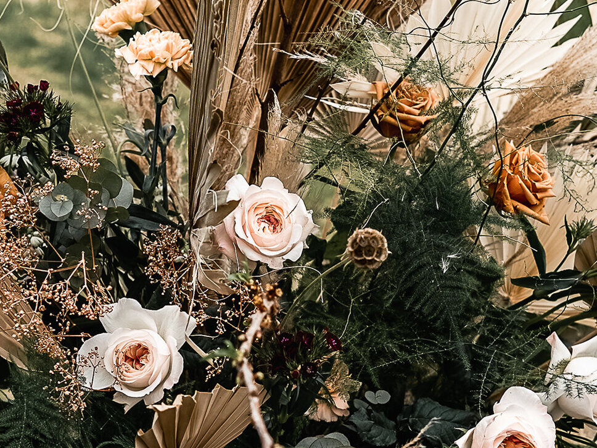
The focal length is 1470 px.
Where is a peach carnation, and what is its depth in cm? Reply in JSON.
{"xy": [156, 53], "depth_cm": 126.7}
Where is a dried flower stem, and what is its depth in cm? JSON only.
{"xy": [254, 389], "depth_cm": 100.7}
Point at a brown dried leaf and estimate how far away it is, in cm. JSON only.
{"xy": [176, 444], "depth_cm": 120.4}
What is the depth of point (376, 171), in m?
1.31
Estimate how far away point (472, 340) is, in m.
1.31
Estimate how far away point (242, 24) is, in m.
1.24
